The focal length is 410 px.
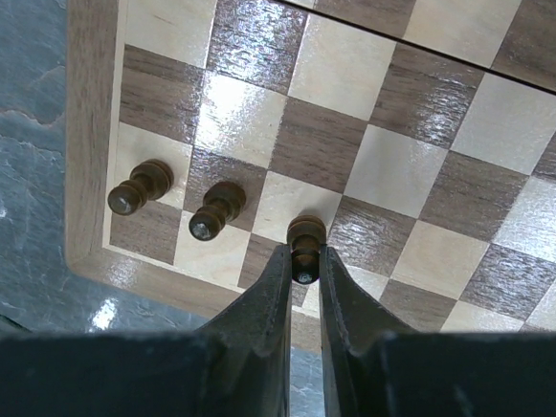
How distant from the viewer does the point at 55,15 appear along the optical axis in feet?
0.587

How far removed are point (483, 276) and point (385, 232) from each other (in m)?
0.045

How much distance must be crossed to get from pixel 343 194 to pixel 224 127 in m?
0.052

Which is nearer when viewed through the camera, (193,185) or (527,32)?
(527,32)

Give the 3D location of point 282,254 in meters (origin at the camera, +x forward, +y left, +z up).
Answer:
(0.136, -0.002, -0.015)

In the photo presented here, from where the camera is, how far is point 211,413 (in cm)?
3.9

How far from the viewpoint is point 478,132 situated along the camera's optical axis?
13.8cm

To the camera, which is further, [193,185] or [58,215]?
[58,215]

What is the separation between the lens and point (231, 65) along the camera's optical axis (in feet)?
0.480

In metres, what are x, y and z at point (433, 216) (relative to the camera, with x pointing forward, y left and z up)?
(0.154, -0.060, -0.003)

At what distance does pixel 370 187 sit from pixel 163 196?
86mm

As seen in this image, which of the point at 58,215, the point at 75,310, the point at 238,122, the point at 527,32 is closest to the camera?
the point at 527,32

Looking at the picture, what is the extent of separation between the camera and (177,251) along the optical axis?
0.613ft

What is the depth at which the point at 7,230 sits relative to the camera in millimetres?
236

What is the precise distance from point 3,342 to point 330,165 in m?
0.129

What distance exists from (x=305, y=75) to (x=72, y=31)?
86 mm

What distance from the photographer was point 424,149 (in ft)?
0.474

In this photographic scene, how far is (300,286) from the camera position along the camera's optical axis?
0.184 meters

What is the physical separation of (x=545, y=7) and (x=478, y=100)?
33 millimetres

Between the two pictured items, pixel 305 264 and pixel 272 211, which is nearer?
pixel 305 264

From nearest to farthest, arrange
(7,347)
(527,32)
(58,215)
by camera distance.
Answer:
(7,347), (527,32), (58,215)

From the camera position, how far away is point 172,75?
0.500 feet

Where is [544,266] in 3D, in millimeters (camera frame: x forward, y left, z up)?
(154, -105, -23)
